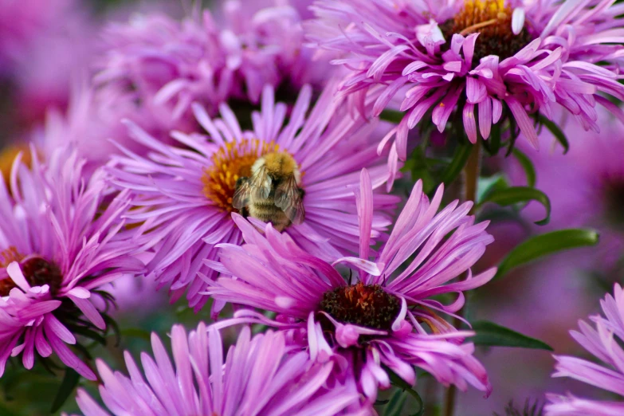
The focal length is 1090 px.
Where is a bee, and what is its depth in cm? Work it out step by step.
Location: (272, 191)
Edge pixels: (269, 153), (276, 229)
Apparent size = √((276 − 269)² + (229 − 153)²) = 76 px
Actual size ≈ 1.2 cm
Depth = focal length × actual size / apparent size = 1090 × 1.2 / 76 = 17.2 cm
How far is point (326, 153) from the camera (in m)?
0.181
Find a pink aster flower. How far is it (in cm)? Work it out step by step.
Location: (232, 156)
Edge pixels: (129, 216), (375, 154)
Apparent size = √((375 − 129)² + (216 − 154)²) = 254 px
Actual size ≈ 4.1 cm
Depth = focal length × actual size / apparent size = 1090 × 4.1 / 254 = 17.6 cm
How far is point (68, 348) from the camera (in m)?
0.155
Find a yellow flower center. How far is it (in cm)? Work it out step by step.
Location: (232, 169)
Edge pixels: (207, 198), (257, 139)
Apparent size = √((257 − 207)² + (198 − 139)²) = 77 px
Actual size ≈ 1.3 cm
Depth = focal length × actual size / apparent size = 1090 × 1.3 / 77 = 18.4 cm
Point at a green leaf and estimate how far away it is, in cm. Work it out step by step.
Location: (546, 247)
Edge pixels: (498, 266), (594, 230)
Apparent size = √((594 − 498)² + (266 − 230)²) = 103 px
Actual size ≈ 1.6 cm
Depth = focal length × actual size / apparent size = 1090 × 1.6 / 103 = 16.9 cm
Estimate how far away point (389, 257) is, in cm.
15.2
